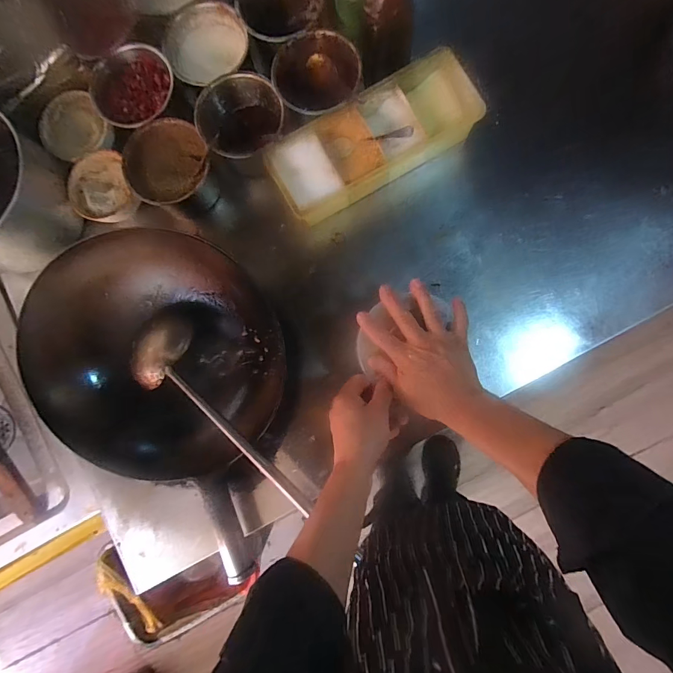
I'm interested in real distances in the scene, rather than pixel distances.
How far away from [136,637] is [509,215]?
1.20 m

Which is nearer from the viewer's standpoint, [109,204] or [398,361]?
[398,361]

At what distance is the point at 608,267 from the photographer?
0.57 m

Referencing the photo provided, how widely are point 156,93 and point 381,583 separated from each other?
88.4 cm

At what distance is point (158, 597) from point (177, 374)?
2.591 ft

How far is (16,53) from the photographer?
1.808 ft

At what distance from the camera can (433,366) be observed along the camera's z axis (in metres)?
0.45

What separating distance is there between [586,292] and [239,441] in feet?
1.86

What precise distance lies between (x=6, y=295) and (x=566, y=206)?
94.5 cm

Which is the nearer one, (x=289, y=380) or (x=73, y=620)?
(x=289, y=380)

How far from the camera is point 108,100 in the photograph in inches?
23.94

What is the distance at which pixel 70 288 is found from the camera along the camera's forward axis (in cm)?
54.7

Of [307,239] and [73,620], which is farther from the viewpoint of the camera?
[73,620]

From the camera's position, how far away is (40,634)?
1413 mm

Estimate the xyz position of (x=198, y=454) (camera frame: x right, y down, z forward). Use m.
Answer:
(-0.205, 0.175, 0.569)

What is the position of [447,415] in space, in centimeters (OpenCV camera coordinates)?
(13.2, 9.3, 44.6)

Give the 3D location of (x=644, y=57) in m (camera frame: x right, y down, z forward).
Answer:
(0.488, -0.441, 0.583)

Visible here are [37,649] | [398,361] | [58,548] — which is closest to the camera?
[398,361]

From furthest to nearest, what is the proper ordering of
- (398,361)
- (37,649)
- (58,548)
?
(37,649) → (58,548) → (398,361)

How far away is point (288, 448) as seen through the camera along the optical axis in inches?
23.37

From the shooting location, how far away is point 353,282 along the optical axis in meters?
0.60

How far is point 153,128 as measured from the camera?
59.0cm

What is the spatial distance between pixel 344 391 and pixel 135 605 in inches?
34.39
